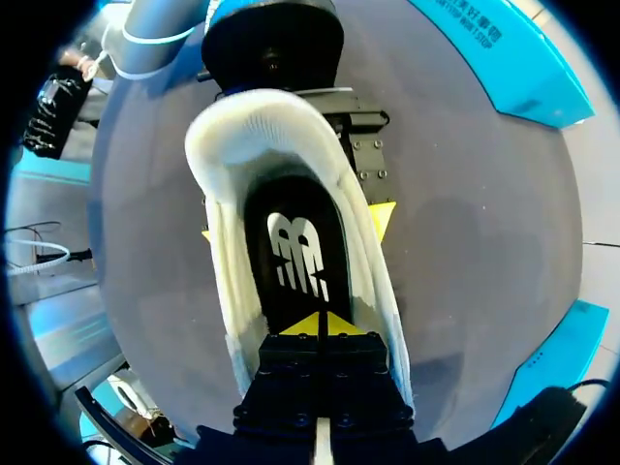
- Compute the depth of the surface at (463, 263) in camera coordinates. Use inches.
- The surface at (463, 263) sits 6.4 inches from the camera.
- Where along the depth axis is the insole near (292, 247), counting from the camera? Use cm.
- The insole near (292, 247) appears at a camera distance of 11.8 centimeters.
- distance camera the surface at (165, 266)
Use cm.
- In camera coordinates, the surface at (165, 266) has a depth of 16.4 centimeters.
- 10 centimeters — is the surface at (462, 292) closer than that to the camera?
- No
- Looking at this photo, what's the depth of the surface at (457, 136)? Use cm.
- The distance between the lens and the surface at (457, 136) is 15.8 centimeters.
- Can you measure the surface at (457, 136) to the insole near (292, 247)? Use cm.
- A string stretched from the surface at (457, 136) to the insole near (292, 247) would measure 19.6 centimeters.
